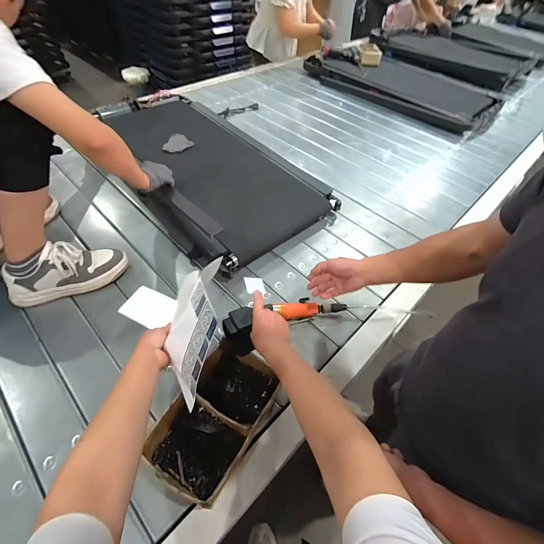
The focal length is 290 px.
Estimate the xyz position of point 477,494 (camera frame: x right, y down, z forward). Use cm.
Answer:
(26.8, 28.9, 38.0)

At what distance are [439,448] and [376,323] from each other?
340 mm

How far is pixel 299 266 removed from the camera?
0.88 m

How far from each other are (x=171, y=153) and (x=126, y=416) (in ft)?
3.18

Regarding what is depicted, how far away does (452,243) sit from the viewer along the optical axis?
52.9 centimetres

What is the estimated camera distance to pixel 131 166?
0.69 metres

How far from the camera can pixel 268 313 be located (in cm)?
53.8

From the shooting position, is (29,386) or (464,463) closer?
(464,463)

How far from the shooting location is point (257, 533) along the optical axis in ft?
3.37

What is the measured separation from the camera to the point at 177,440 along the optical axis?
0.55 meters

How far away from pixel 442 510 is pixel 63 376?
740 millimetres

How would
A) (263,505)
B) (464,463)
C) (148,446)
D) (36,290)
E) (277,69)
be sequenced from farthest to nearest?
(277,69) > (263,505) > (36,290) > (148,446) > (464,463)

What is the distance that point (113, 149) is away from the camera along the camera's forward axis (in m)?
0.59

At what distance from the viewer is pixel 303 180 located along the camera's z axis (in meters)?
1.06

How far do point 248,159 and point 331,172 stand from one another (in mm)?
355

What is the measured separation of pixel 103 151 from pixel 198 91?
1387 mm

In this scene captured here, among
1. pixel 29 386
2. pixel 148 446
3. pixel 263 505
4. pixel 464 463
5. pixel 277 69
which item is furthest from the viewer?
pixel 277 69

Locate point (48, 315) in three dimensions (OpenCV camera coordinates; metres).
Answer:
(-0.554, 0.109, 0.725)

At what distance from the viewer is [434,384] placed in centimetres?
45.5

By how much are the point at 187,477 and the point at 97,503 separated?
0.26 m

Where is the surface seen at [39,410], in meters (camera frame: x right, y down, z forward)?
(-0.475, 0.283, 0.596)

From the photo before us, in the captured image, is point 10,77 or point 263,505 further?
point 263,505

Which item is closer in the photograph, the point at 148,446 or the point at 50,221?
the point at 148,446
